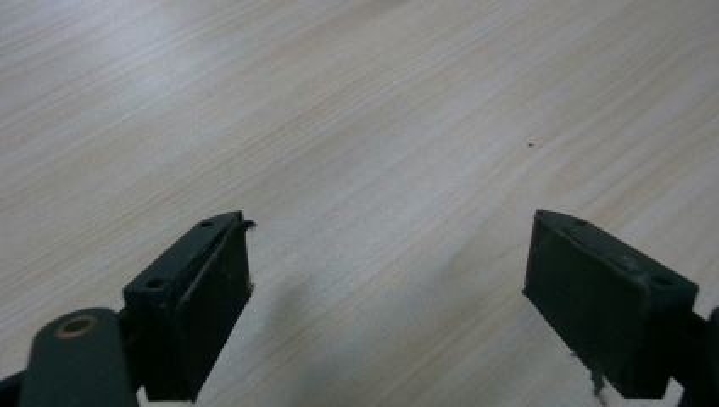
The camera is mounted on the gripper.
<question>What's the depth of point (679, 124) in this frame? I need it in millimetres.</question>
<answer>142mm</answer>
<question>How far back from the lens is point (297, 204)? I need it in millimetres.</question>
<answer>134mm</answer>
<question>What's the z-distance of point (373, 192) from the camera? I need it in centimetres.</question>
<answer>13.5cm</answer>
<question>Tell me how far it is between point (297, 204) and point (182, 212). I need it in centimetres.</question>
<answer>4.3cm</answer>
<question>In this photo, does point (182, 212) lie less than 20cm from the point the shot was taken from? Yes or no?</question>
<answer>yes</answer>
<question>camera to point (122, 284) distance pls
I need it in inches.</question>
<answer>4.9in</answer>
